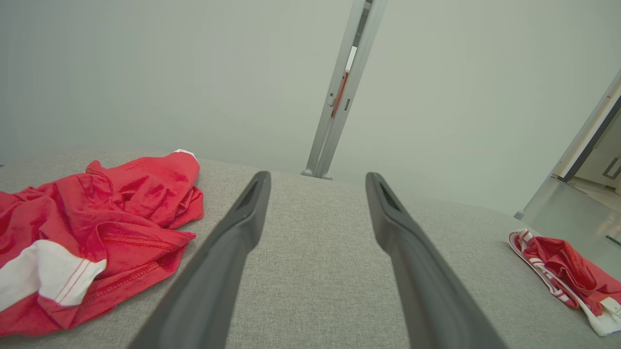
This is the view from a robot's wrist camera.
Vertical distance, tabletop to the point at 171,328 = 16cm
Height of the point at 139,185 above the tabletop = 3cm
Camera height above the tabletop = 22cm
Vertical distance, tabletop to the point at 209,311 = 15cm
